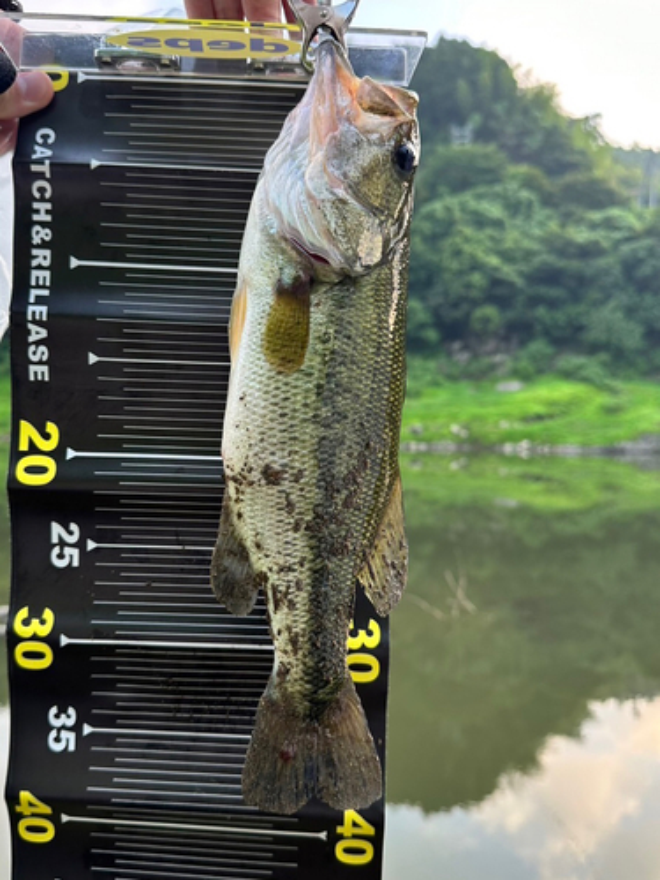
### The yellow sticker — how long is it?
Approximately 10.4 centimeters.

